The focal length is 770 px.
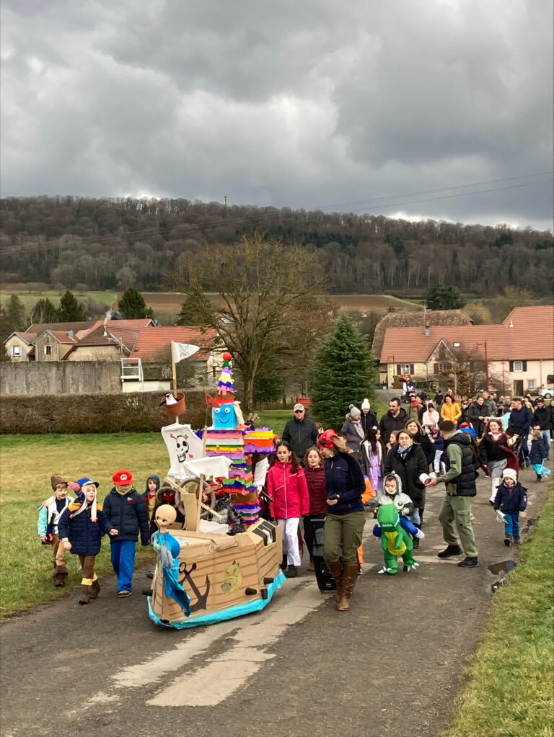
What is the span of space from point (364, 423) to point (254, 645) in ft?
31.8

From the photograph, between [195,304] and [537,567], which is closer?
[537,567]

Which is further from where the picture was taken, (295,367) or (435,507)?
(295,367)

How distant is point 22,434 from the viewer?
3725 cm

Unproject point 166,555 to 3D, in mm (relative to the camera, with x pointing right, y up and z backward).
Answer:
(-1130, -1906, -7848)

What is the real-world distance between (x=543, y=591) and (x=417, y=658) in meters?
2.82

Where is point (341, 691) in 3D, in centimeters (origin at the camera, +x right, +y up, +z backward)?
(54, -269, -641)

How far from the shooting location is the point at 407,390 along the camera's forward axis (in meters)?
28.4

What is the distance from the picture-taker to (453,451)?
10750 mm

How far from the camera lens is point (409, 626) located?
8117mm

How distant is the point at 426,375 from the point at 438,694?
233 ft

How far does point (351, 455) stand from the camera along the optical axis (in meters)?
9.24

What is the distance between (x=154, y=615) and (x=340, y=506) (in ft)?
7.99

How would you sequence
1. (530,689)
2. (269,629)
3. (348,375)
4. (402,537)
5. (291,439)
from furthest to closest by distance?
(348,375) > (291,439) > (402,537) > (269,629) > (530,689)

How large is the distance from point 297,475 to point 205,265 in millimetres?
30887

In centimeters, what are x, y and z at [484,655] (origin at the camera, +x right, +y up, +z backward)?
(191, -264, -707)

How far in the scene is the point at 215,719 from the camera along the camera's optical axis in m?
5.93

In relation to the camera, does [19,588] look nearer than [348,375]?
Yes

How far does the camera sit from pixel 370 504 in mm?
16312

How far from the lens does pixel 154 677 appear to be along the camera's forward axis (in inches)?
271

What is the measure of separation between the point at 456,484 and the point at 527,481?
30.9ft

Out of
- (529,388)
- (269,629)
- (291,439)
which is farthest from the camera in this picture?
(529,388)

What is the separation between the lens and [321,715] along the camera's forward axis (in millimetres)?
5961
